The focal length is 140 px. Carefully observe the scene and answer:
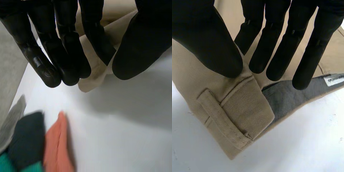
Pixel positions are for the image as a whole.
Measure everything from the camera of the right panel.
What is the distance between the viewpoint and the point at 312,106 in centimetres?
19.8

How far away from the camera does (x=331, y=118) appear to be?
0.201 m

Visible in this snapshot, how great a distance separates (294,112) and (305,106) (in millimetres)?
21

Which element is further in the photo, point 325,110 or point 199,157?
point 325,110

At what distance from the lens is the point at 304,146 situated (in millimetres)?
170

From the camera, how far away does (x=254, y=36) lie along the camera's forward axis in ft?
0.436

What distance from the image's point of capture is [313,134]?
0.596 ft

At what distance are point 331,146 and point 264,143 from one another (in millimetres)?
95

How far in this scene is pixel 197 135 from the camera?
13.1 centimetres

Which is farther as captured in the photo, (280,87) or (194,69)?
(280,87)

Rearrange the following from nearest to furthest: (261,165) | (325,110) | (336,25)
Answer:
1. (336,25)
2. (261,165)
3. (325,110)

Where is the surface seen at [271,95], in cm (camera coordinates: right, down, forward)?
(1.8, 1.2, 18.4)

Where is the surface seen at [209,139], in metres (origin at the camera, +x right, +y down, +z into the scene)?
(-0.046, 0.051, 0.133)

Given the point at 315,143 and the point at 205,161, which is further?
the point at 315,143

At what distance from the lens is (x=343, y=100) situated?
0.224m

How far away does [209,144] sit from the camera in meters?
0.132

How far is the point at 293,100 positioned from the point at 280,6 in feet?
0.391

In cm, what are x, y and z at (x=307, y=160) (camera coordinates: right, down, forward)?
(5.7, 8.6, 16.4)

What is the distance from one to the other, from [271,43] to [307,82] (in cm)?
4.7

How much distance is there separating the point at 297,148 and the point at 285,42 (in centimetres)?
12.1

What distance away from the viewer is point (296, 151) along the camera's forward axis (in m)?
0.163

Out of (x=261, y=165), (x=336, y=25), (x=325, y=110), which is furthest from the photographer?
(x=325, y=110)

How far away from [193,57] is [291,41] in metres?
0.090
